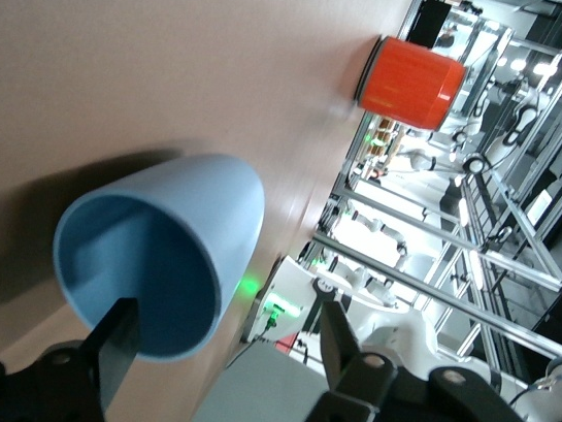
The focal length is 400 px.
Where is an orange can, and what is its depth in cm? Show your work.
Position in the image: (411, 84)
Endpoints: (397, 120), (422, 47)
Apparent span = √((422 − 397)² + (120 − 47)²) = 77 px
Physical span ≈ 17.1 cm
Distance from the camera = focal length × physical span ÷ apparent span = 400 × 17.1 ÷ 77 = 88.8 cm
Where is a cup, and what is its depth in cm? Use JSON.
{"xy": [164, 252], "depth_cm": 21.8}
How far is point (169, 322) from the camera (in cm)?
18.6
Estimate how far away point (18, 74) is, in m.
0.121
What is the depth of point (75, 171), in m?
0.164
